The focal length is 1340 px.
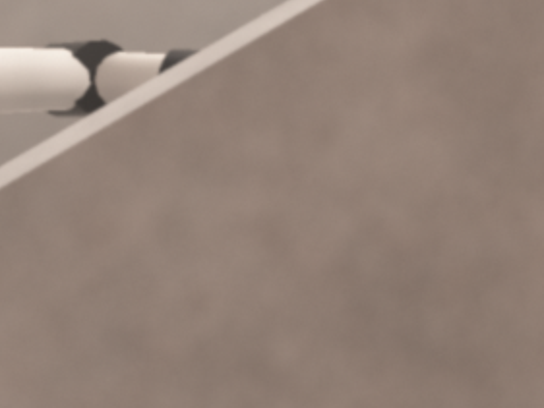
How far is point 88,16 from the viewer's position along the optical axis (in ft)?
4.860

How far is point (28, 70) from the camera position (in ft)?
2.950

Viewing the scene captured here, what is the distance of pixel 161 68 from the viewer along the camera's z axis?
95.5cm

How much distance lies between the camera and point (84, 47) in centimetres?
96.7

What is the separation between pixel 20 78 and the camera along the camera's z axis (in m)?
0.890

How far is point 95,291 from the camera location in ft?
1.373

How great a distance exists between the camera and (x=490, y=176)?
47.7cm

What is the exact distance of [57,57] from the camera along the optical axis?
0.943 m
